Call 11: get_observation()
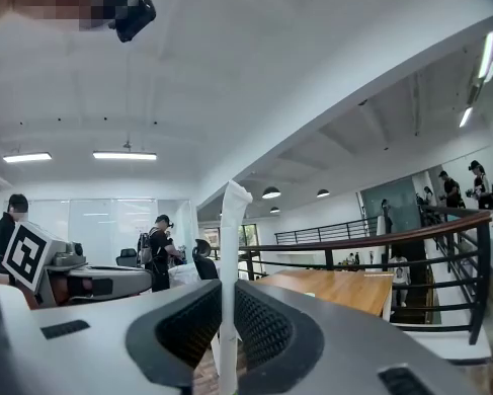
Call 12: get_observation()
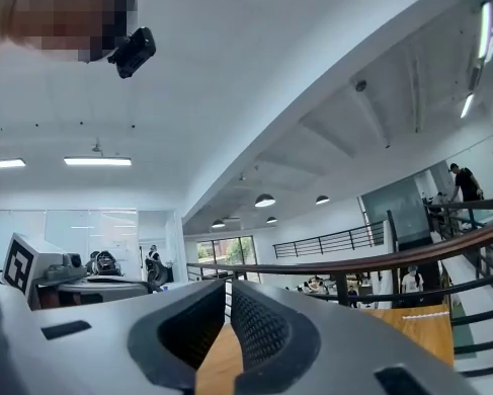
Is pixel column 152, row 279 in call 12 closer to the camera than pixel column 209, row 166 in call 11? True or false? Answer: True.
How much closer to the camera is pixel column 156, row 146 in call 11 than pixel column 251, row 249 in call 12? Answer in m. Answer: 3.68 m.
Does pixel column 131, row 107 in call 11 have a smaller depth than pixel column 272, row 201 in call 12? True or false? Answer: True.
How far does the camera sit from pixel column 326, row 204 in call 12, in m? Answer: 6.37 m.
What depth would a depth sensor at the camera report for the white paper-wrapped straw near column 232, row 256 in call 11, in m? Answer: 0.10 m.
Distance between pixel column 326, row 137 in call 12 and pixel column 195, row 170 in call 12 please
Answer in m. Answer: 3.82 m.
